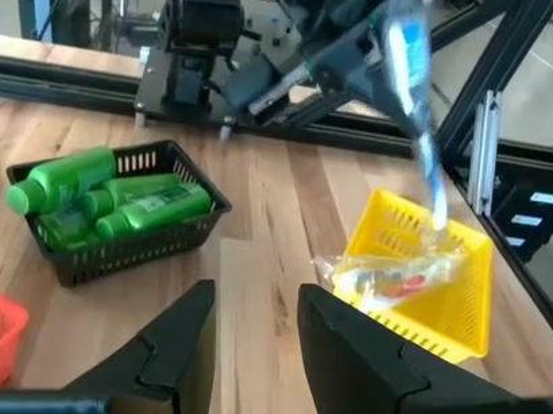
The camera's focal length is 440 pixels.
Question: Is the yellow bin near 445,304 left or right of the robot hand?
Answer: right

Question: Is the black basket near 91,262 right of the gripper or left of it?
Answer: left

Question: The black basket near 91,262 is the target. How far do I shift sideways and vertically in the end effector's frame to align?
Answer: left: 4.2 in / down: 3.0 in

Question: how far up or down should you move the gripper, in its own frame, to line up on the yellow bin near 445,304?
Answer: down: 5.4 in

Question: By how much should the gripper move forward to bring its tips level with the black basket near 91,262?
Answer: 8.0 in

